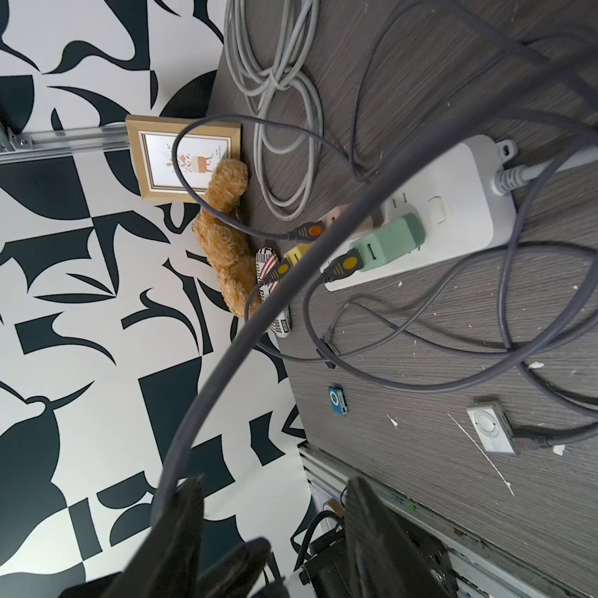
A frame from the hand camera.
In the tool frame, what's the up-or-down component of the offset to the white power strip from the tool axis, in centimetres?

up by 3.2

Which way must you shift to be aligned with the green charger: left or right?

right

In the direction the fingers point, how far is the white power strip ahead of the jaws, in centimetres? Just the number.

17.6

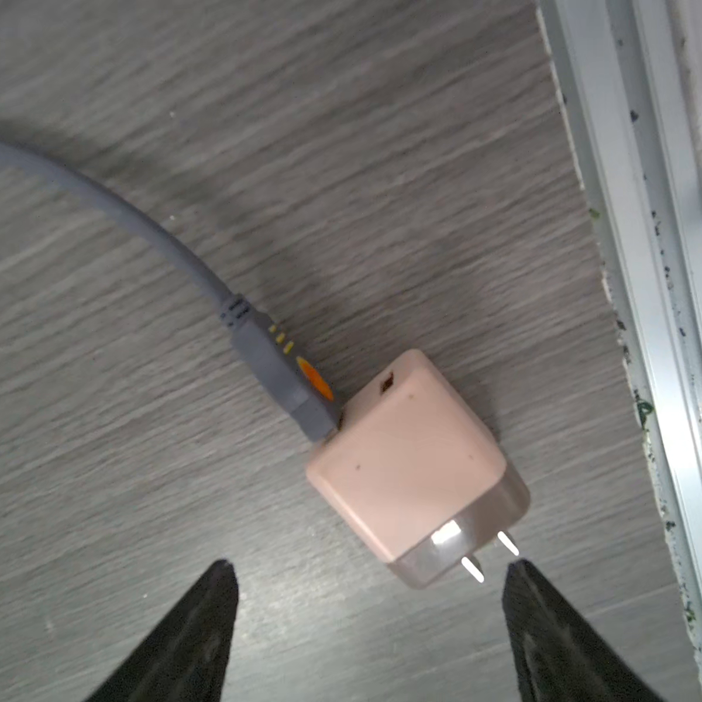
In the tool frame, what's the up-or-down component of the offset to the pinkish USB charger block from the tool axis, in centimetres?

up by 2.0

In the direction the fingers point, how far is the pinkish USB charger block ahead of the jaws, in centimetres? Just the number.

1.3

